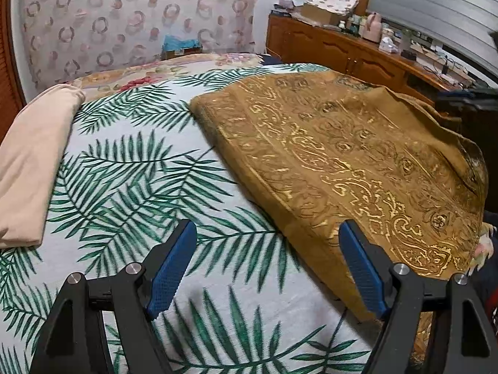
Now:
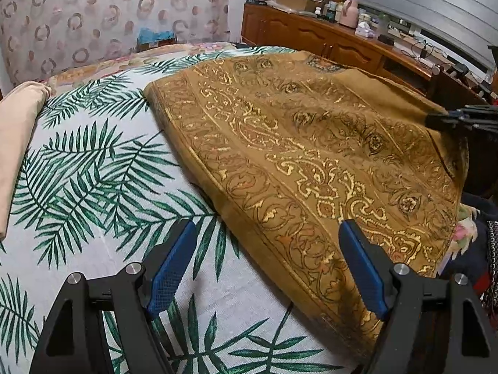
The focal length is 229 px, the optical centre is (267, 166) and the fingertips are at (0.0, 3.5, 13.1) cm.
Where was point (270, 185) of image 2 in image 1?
[331, 205]
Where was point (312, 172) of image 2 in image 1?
[361, 193]
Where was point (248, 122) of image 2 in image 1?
[297, 141]
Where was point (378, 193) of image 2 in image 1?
[414, 212]
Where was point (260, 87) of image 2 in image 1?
[300, 106]
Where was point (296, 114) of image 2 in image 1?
[337, 135]
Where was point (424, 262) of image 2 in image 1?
[454, 270]
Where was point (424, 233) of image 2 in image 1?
[454, 246]
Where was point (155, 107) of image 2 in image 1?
[204, 123]
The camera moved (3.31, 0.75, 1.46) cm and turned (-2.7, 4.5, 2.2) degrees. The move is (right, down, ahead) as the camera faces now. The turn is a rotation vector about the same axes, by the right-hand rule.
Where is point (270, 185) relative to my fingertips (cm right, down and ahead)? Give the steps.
In image 1: (331, 205)
Lens distortion: small
Corrected for the turn = (331, 205) rotated by (2.7, -4.5, -2.2) degrees = (313, 191)
Shift in x = 313 - 270 = 43 px
Pixels from centre = 313 - 267 = 46 px
Depth = (focal length * move right - pixels from centre * move ahead) / shift = (229 * 3.31 - 46 * 1.46) / 43 = (757.99 - 67.16) / 43 = 690.83 / 43 = 16.1 cm
Right of the camera = (x - centre x) * depth / focal length = (270 - 267) * 16.1 / 229 = 0.2 cm
Down from the camera = (y - centre y) * depth / focal length = (185 - 166) * 16.1 / 229 = 1.3 cm
From the fingertips = (right, down, depth) - fingertips = (0.2, 1.3, 16.1) - (0.0, 3.5, 13.1) = (0.2, -2.2, 3.0) cm
If I closed now, would that point be between the fingertips? no
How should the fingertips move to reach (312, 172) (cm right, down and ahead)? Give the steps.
In image 1: (361, 193)
Lens distortion: too large to triangulate
Depth by eye ≈ 18.0 cm
Right of the camera = (x - centre x) * depth / focal length = (312 - 267) * 18.0 / 229 = 3.5 cm
Down from the camera = (y - centre y) * depth / focal length = (172 - 166) * 18.0 / 229 = 0.5 cm
From the fingertips = (right, down, depth) - fingertips = (3.5, 0.5, 18.0) - (0.0, 3.5, 13.1) = (3.5, -3.0, 4.9) cm
If I closed now, would that point be between the fingertips? no
